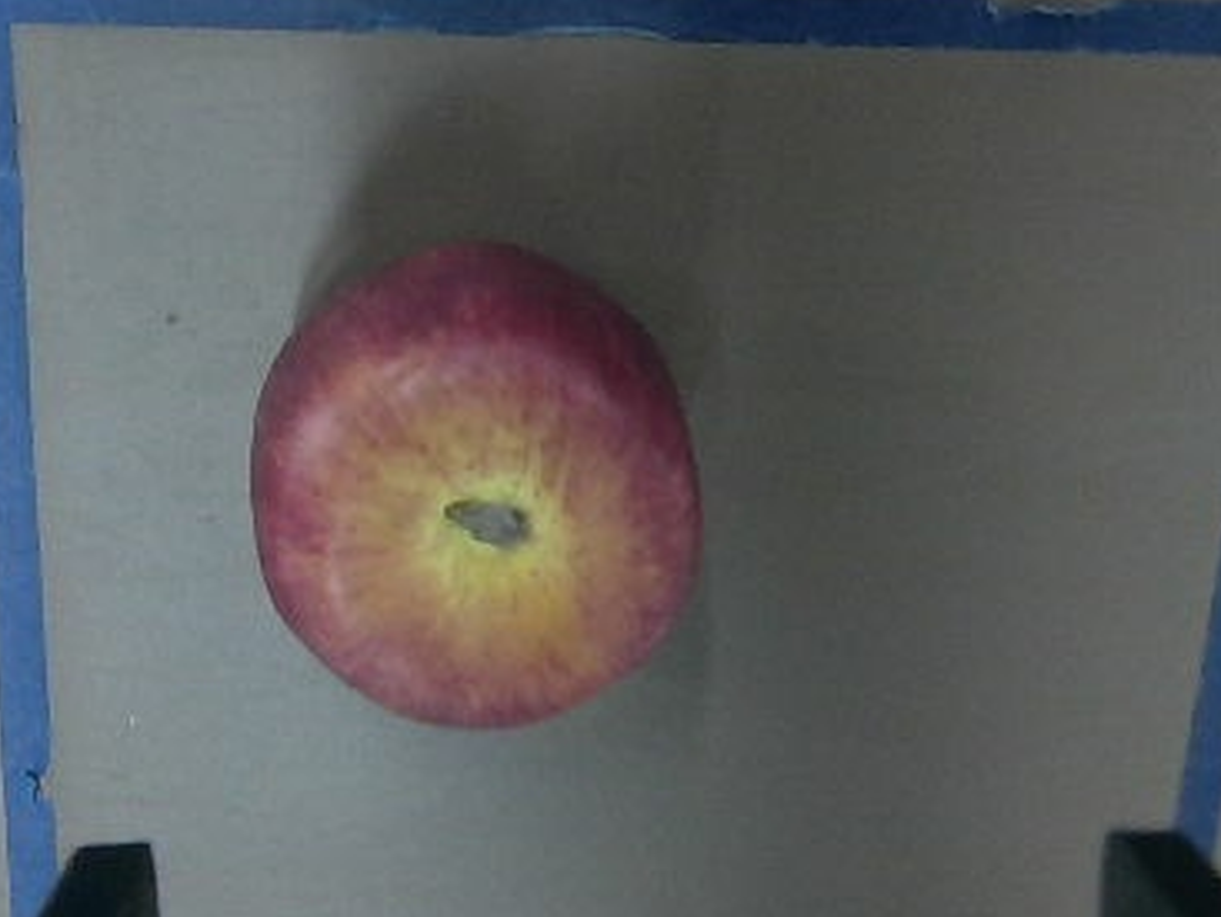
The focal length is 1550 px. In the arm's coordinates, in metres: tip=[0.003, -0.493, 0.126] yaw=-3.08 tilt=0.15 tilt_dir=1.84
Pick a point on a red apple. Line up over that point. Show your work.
Red apple: at (472, 441)
Going straight down, the gripper lands at: (568, 567)
Offset right in the picture ≈ -0.014 m
Offset up in the picture ≈ 0.021 m
Picture right, in the arm's axes = (cos(yaw), sin(yaw)) = (cos(-3.08), sin(-3.08)) = (-0.998, -0.062)
Picture up, in the arm's axes = (-sin(yaw), cos(yaw)) = (0.062, -0.998)
Move = offset right × picture right + offset up × picture up = -0.014 × (-0.998, -0.062) + 0.021 × (0.062, -0.998) = (0.015, -0.020) m
New position = tip + move = (0.003, -0.493) + (0.015, -0.020) = (0.018, -0.513) m
Length of the move = √(0.015² + (-0.020)²) = 0.025 m
Lined up already (within 0.02 m)? 0.025 ≥ 0.02, so no
